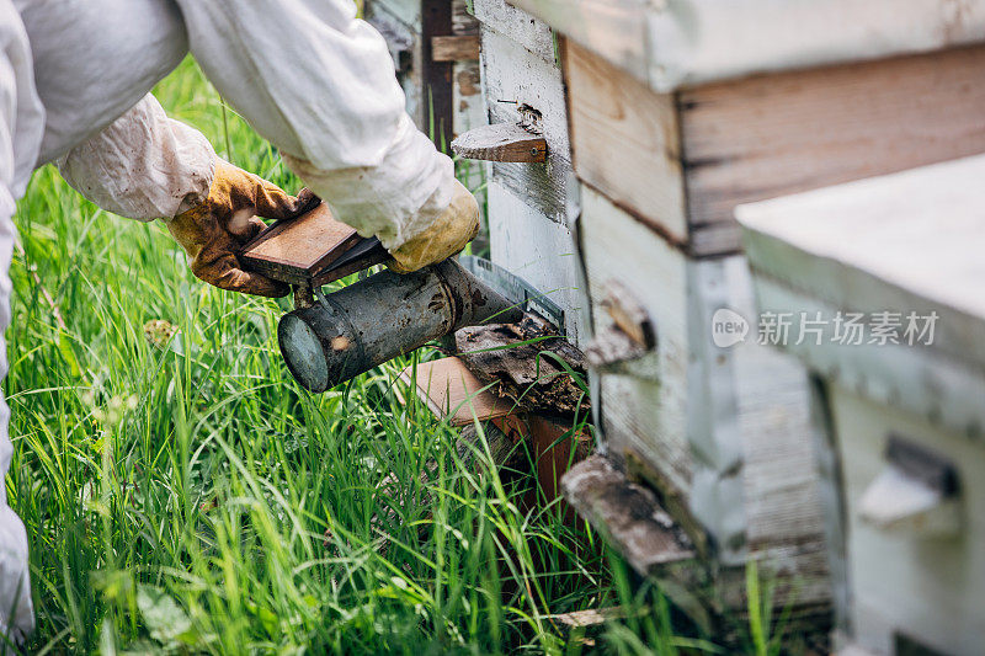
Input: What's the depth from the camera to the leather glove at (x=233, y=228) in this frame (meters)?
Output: 1.40 m
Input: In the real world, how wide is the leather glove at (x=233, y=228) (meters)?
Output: 0.12 m
